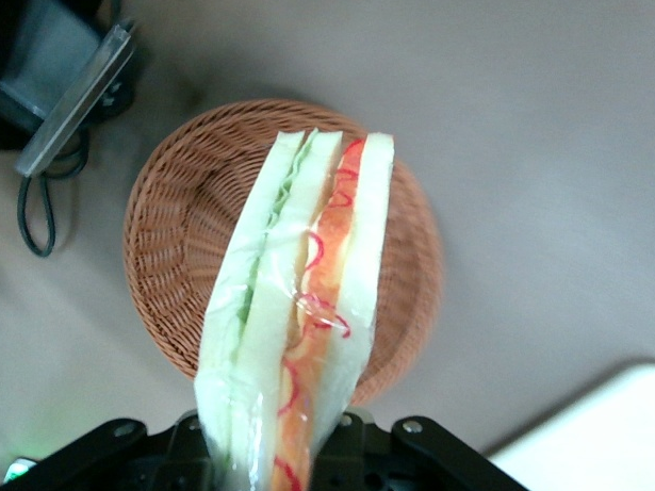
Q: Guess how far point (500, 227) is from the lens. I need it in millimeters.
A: About 374 mm.
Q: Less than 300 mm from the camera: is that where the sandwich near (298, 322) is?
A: Yes.
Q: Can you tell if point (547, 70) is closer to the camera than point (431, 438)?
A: No.
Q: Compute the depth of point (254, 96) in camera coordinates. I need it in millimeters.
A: About 390 mm.
